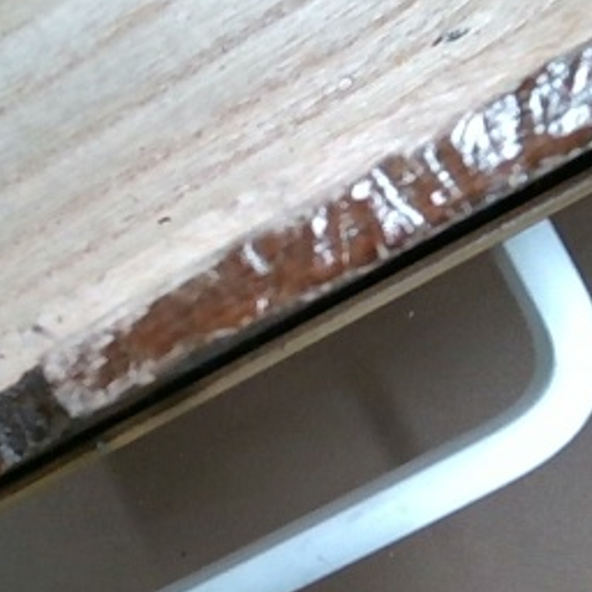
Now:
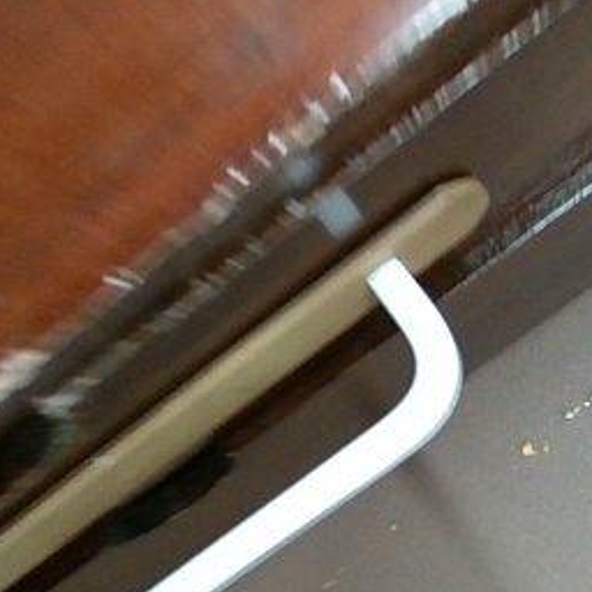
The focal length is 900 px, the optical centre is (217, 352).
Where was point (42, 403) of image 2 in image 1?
moved
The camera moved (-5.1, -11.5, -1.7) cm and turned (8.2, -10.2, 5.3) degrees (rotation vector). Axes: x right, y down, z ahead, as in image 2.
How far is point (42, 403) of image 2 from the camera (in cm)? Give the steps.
In image 1: it moved, so can't triangulate
Depth by eye ≈ 14.7 cm
